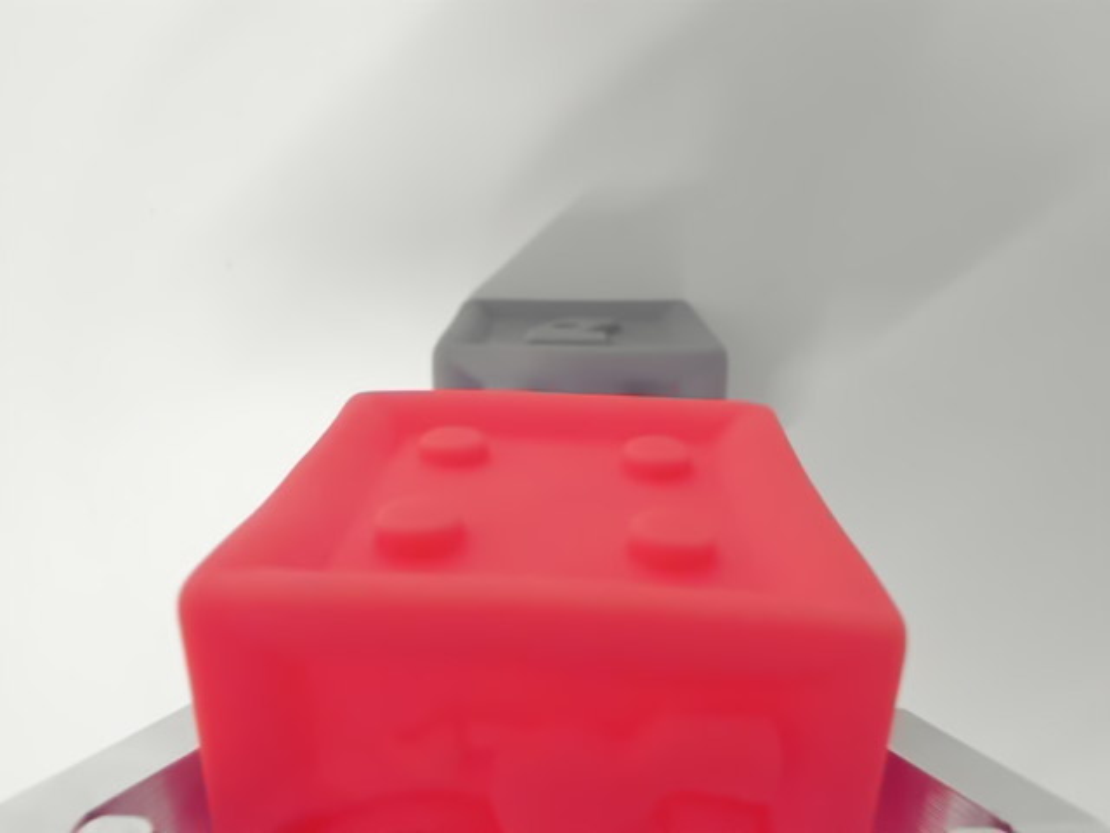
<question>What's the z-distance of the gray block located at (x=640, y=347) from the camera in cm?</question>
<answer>16.2 cm.</answer>
